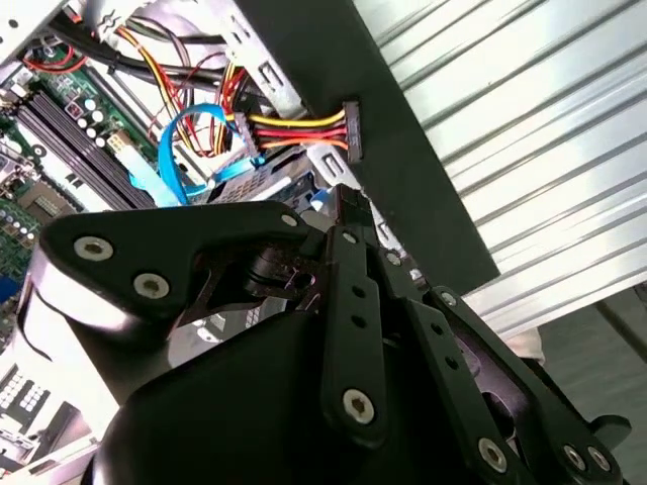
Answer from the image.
The distance from the camera to the spot at (42, 15) is 0.154 m.
Taking the spot at (93, 175) as the reference, the spot at (607, 279) is farther away by 0.099 m.
From the viewpoint of this photo, the spot at (265, 435) is 0.061 m away.
Out of the spot at (350, 256) and the spot at (239, 159), the one further from the camera is the spot at (239, 159).
The spot at (316, 140) appears at a camera distance of 0.168 m.
The spot at (93, 175) and the spot at (265, 435) sit about 0.343 m from each other.
